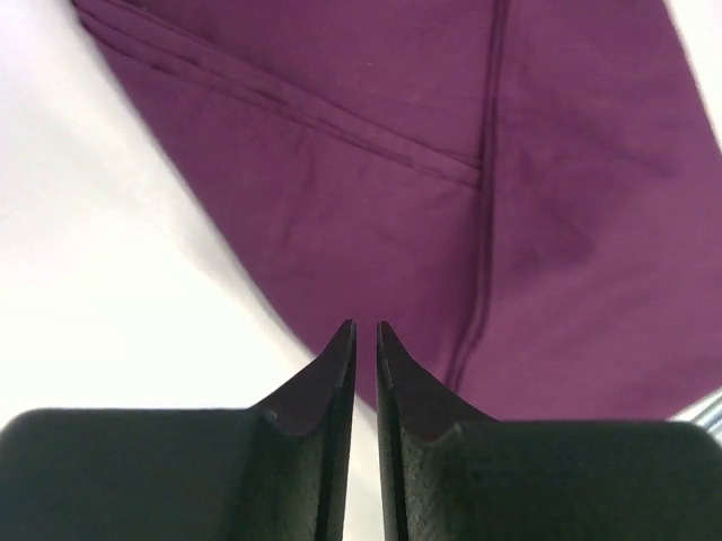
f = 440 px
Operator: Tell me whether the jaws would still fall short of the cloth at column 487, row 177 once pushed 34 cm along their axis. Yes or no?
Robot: no
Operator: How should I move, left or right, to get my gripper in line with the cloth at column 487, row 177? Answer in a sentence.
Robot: From the hand's current position, the cloth at column 487, row 177 is to the right.
